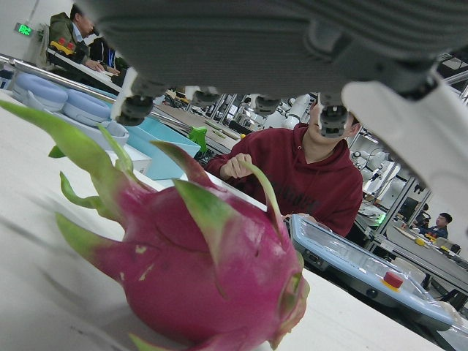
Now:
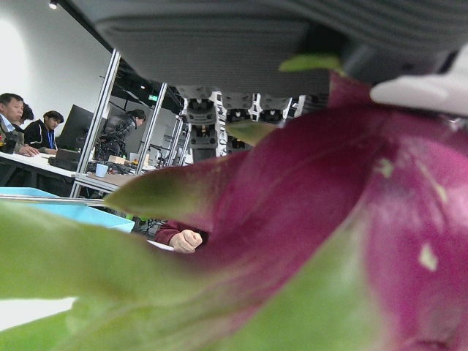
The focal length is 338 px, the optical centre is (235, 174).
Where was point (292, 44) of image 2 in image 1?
moved
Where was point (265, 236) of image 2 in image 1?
out of view
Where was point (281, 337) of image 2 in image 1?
out of view
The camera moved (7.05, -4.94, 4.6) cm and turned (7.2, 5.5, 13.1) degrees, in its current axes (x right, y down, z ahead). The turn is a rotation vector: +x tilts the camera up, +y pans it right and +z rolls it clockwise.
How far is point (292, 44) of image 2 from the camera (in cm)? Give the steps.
Same point in image 1: it moved, so can't triangulate
Depth: about 7.7 cm
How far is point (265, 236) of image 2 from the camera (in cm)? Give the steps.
Same point in image 1: out of view, so can't triangulate
Depth: about 8.0 cm
